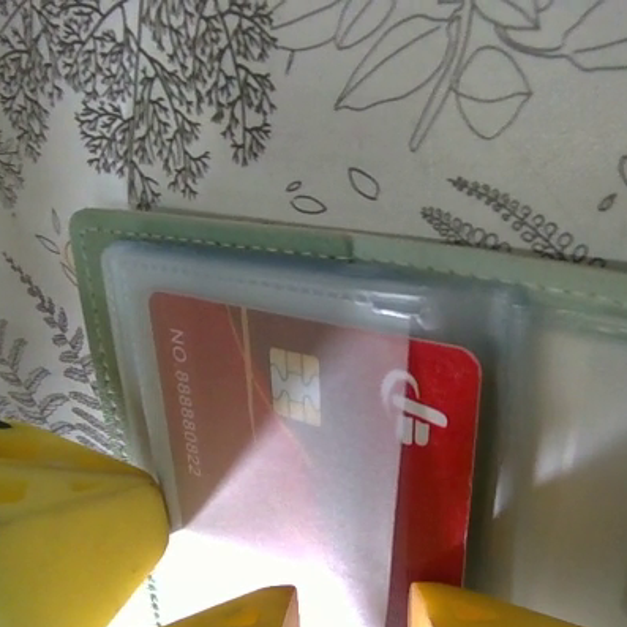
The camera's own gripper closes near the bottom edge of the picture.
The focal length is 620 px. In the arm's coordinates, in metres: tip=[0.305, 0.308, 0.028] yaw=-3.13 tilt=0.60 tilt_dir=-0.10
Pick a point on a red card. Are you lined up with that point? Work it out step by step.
Red card: pixel (322, 438)
Where the gripper would land if lowered straight down: (376, 593)
Error right in the picture ≈ -0.008 m
Error up in the picture ≈ 0.026 m
Picture right, in the arm's axes = (cos(yaw), sin(yaw)) = (cos(-3.13), sin(-3.13)) = (-1.000, -0.012)
Picture up, in the arm's axes = (-sin(yaw), cos(yaw)) = (0.012, -1.000)
Move = error right · picture right + error up · picture up = -0.008 · (-1.000, -0.012) + 0.026 · (0.012, -1.000) = (0.008, -0.026) m
Target = tip + move = (0.305, 0.308) + (0.008, -0.026) = (0.313, 0.282) m
Length of the move = √(0.008² + (-0.026)²) = 0.027 m
Lined up (within 0.02 m)? 0.027 ≥ 0.02, so no
